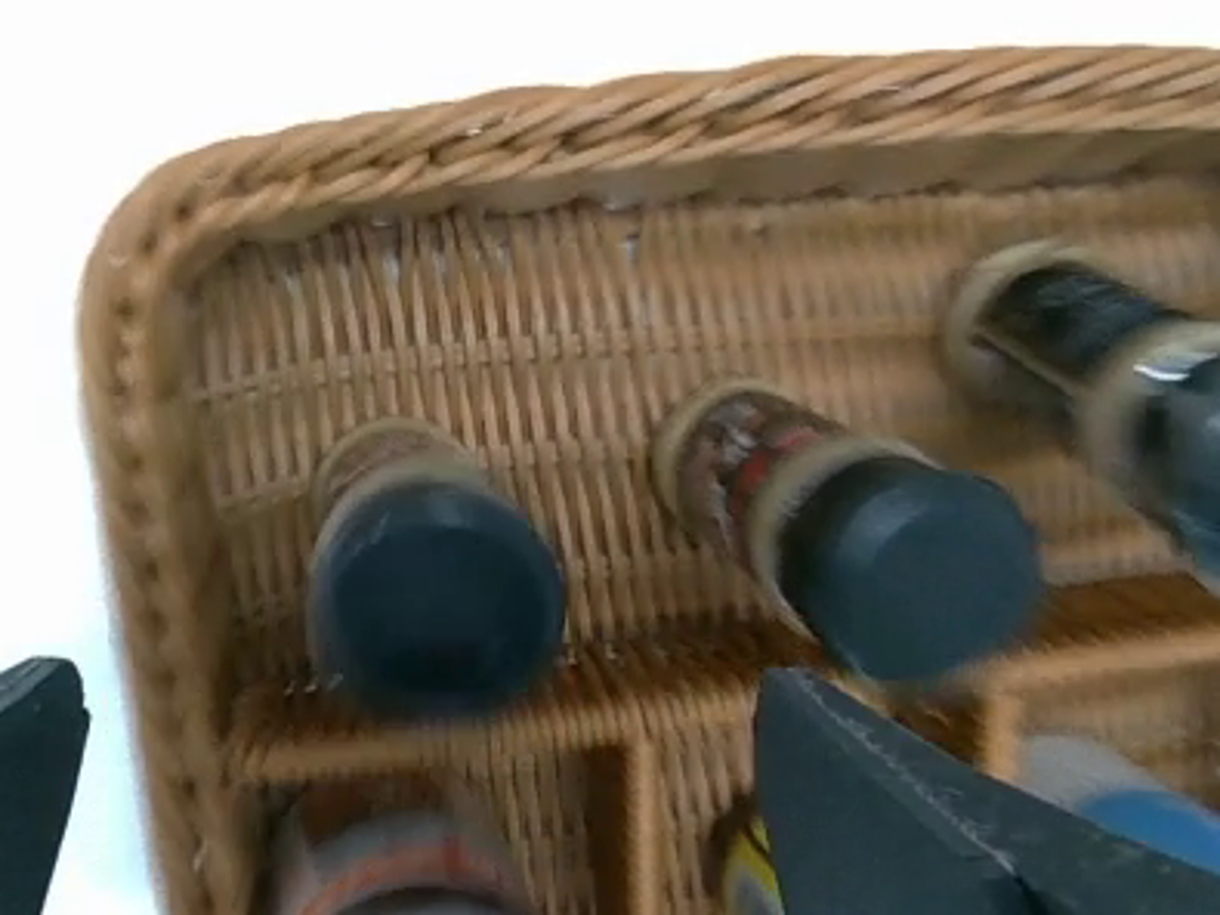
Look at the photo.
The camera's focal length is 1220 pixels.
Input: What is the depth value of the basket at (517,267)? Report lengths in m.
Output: 0.285 meters
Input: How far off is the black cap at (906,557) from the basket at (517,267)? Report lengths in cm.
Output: 12.5 centimeters
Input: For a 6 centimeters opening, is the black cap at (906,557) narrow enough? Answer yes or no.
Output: Yes
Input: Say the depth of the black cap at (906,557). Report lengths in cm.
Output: 20.0 centimeters
